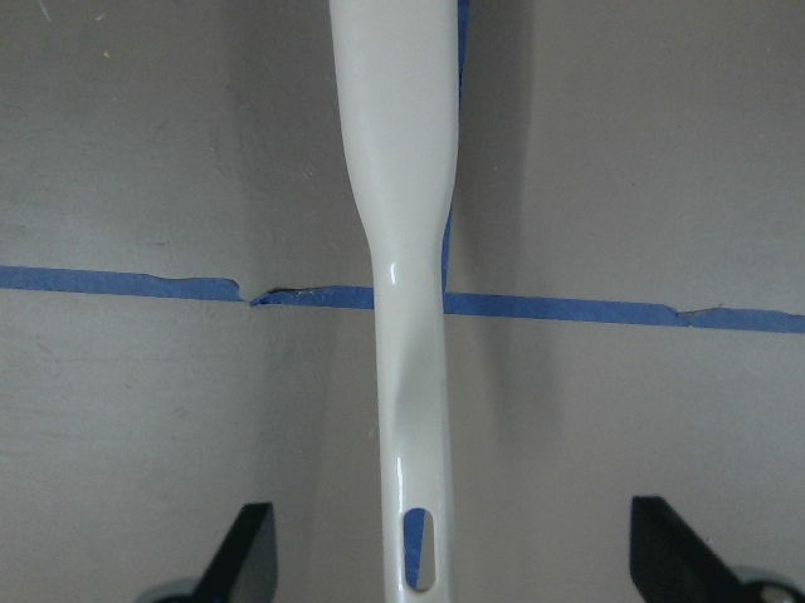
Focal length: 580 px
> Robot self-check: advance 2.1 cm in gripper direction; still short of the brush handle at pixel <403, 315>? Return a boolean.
True
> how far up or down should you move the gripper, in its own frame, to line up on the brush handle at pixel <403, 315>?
5.1 cm up
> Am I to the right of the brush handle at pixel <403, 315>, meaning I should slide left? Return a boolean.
True
